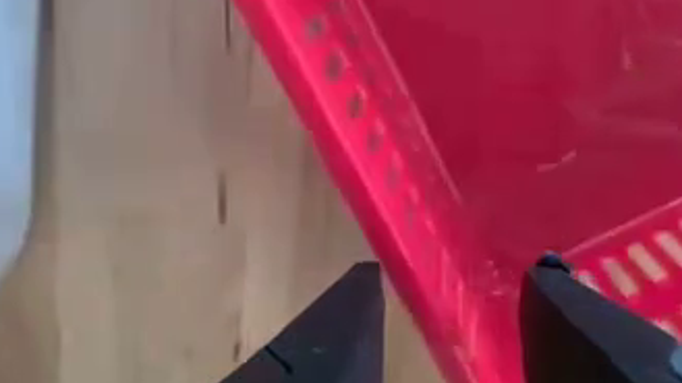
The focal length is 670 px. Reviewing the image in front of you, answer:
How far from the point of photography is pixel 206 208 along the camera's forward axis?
157 mm

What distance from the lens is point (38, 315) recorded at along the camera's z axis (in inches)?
6.49

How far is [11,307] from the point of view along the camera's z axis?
16.4 cm

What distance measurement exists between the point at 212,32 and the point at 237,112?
0.71 inches

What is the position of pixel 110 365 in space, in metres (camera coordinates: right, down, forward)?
(-0.056, 0.042, 0.170)

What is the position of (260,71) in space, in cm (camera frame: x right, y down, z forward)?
(-1.7, -2.7, 15.0)

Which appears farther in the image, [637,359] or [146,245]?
[146,245]

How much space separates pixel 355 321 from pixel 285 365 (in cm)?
1.3

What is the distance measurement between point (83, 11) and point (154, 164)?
0.035 metres

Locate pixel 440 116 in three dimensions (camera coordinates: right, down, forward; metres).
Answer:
(0.023, -0.017, 0.153)

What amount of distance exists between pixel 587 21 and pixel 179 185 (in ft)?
0.326

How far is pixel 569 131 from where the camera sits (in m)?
0.155

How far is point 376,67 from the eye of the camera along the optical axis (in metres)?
0.146

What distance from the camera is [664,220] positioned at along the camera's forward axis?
0.158m

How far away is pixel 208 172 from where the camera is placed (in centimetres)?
15.5

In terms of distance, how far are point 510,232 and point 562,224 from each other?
0.013 meters

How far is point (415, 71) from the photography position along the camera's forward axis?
0.150m

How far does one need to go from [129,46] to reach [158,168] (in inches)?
1.08

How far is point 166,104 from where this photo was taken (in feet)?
0.493

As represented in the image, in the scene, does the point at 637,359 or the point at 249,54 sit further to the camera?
the point at 249,54

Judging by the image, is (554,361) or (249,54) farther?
(249,54)
